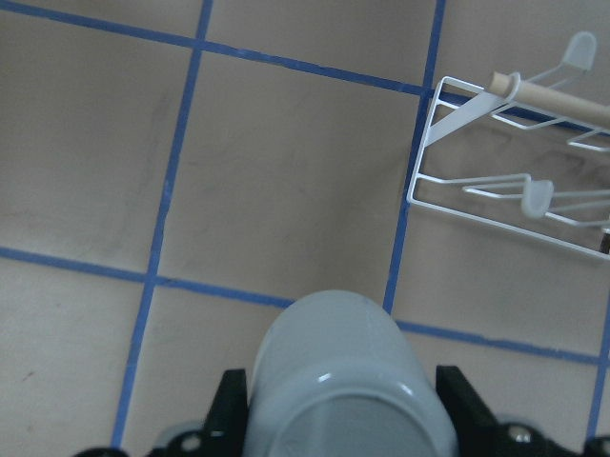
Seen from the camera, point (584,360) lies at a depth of 46.2 cm.
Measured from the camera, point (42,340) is 43.1 cm away.
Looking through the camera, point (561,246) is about 46.2 cm away.
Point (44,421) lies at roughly 42.9 cm from the camera.
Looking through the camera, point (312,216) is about 44.9 cm away.
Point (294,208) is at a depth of 44.8 cm.
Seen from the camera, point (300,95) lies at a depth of 45.1 cm.
